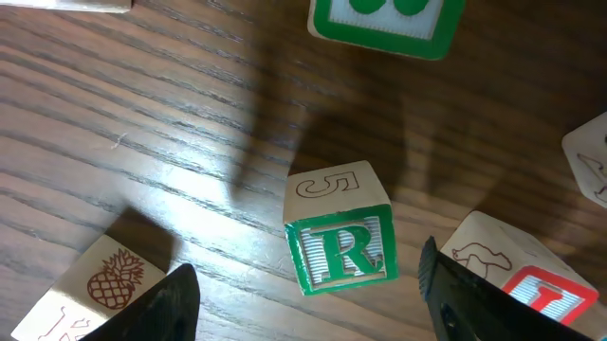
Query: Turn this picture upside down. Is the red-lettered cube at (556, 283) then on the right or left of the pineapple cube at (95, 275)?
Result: Left
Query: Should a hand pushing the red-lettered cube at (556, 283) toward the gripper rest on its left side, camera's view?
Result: No
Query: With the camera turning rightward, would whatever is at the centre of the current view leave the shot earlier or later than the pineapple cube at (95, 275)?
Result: Later
